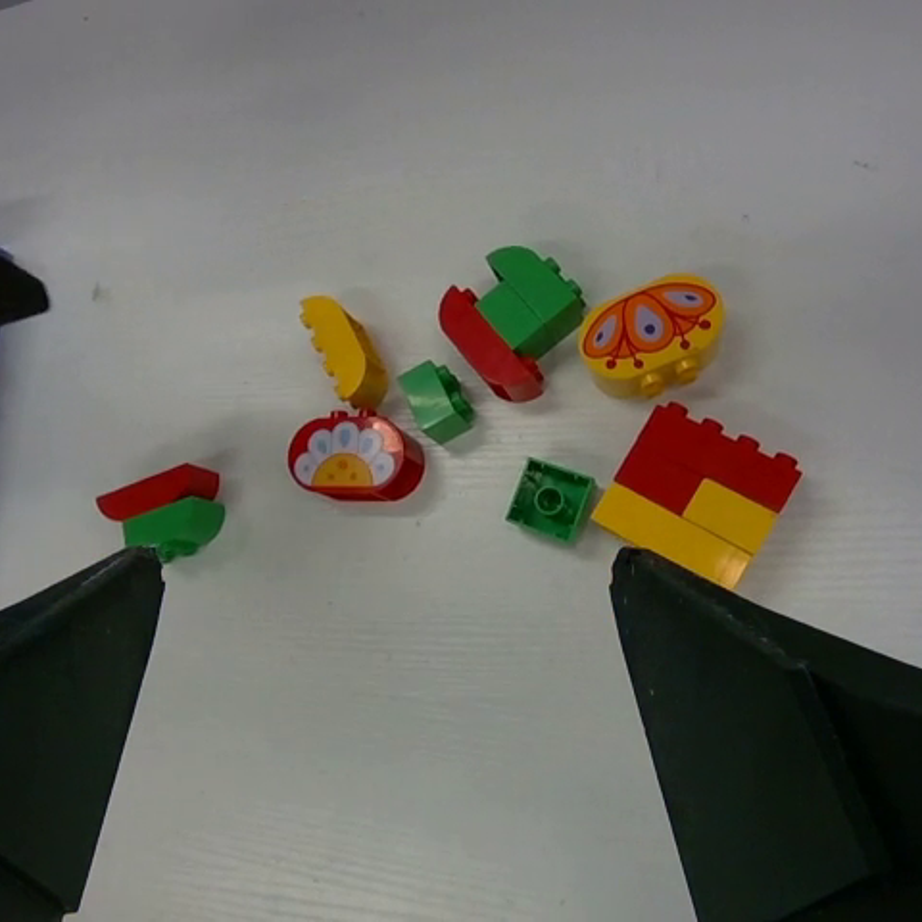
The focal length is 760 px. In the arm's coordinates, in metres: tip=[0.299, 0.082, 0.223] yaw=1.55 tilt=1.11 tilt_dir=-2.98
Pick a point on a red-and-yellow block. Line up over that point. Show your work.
Red-and-yellow block: at (698, 498)
Where the gripper would land: (557, 602)
Gap right in the picture ≈ 0.063 m
Gap up in the picture ≈ 0.040 m
Picture right, in the arm's axes = (cos(yaw), sin(yaw)) = (cos(1.55), sin(1.55)) = (0.021, 1.000)
Picture up, in the arm's axes = (-sin(yaw), cos(yaw)) = (-1.000, 0.021)
Move = gap right · picture right + gap up · picture up = 0.063 · (0.021, 1.000) + 0.040 · (-1.000, 0.021) = (-0.039, 0.064) m
Goal = tip + move = (0.299, 0.082) + (-0.039, 0.064) = (0.260, 0.146) m
Length of the move = √((-0.039)² + 0.064²) = 0.075 m
Lined up before moving (within 0.02 m)? 0.075 ≥ 0.02, so no
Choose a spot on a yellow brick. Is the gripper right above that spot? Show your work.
Yellow brick: at (625, 513)
Where the gripper would land: (557, 602)
Gap right in the picture ≈ 0.034 m
Gap up in the picture ≈ 0.036 m
Picture right, in the arm's axes = (cos(yaw), sin(yaw)) = (cos(1.55), sin(1.55)) = (0.021, 1.000)
Picture up, in the arm's axes = (-sin(yaw), cos(yaw)) = (-1.000, 0.021)
Move = gap right · picture right + gap up · picture up = 0.034 · (0.021, 1.000) + 0.036 · (-1.000, 0.021) = (-0.035, 0.035) m
Goal = tip + move = (0.299, 0.082) + (-0.035, 0.035) = (0.264, 0.117) m
Length of the move = √((-0.035)² + 0.035²) = 0.049 m
Lined up (within 0.02 m)? 0.049 ≥ 0.02, so no
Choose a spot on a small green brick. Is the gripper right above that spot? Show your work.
Small green brick: at (552, 504)
Where the gripper would land: (557, 602)
Gap right in the picture ≈ 0.001 m
Gap up in the picture ≈ 0.045 m
Picture right, in the arm's axes = (cos(yaw), sin(yaw)) = (cos(1.55), sin(1.55)) = (0.021, 1.000)
Picture up, in the arm's axes = (-sin(yaw), cos(yaw)) = (-1.000, 0.021)
Move = gap right · picture right + gap up · picture up = 0.001 · (0.021, 1.000) + 0.045 · (-1.000, 0.021) = (-0.045, 0.002) m
Goal = tip + move = (0.299, 0.082) + (-0.045, 0.002) = (0.254, 0.084) m
Length of the move = √((-0.045)² + 0.002²) = 0.045 m
Lined up (within 0.02 m)? 0.045 ≥ 0.02, so no
